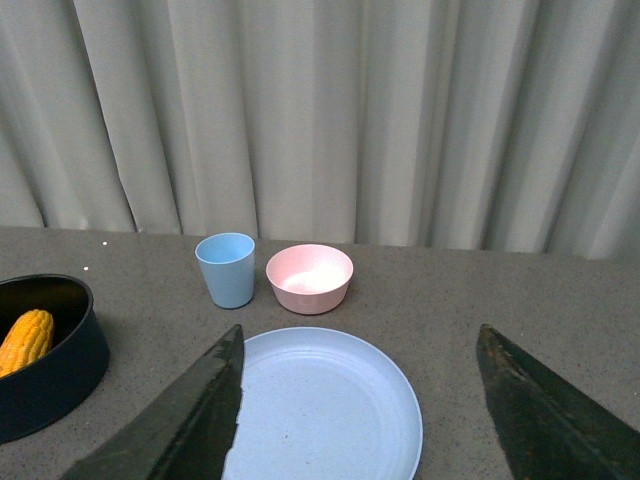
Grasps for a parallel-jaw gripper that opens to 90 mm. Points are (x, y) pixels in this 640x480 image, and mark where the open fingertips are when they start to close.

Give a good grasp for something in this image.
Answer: [[315, 280], [367, 281]]

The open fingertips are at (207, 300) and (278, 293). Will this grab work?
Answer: No

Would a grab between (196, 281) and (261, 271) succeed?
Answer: Yes

